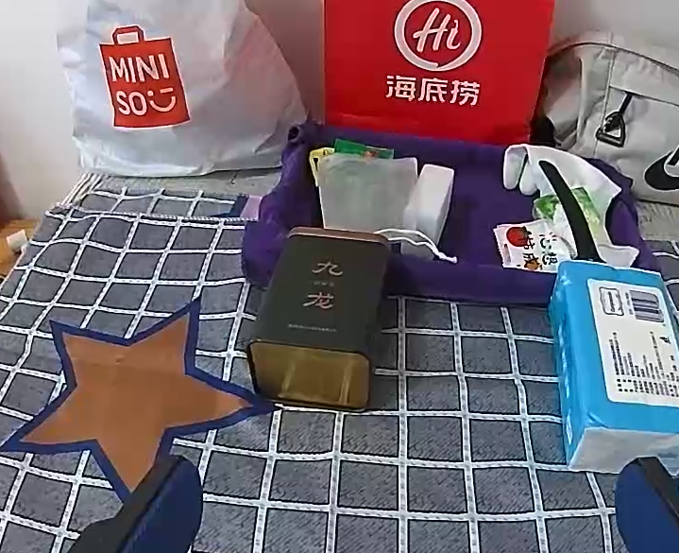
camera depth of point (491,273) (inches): 18
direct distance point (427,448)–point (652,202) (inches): 17
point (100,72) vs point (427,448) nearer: point (427,448)
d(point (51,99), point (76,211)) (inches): 12
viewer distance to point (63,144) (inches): 31
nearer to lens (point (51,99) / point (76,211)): point (76,211)
